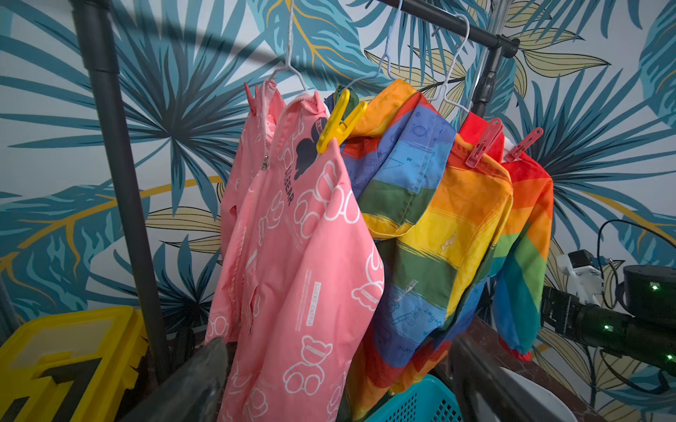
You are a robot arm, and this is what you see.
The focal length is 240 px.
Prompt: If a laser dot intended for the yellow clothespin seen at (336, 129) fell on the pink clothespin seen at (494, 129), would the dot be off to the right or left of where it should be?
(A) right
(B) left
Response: (A) right

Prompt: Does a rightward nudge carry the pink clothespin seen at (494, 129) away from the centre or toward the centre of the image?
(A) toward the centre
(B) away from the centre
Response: (B) away from the centre

